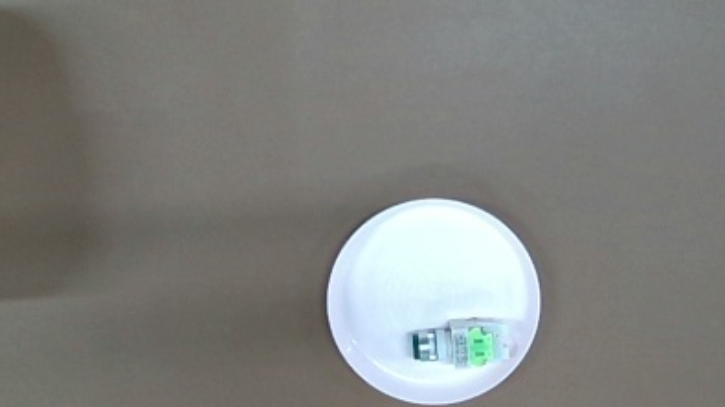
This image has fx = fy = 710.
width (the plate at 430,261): 185 mm
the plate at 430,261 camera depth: 620 mm
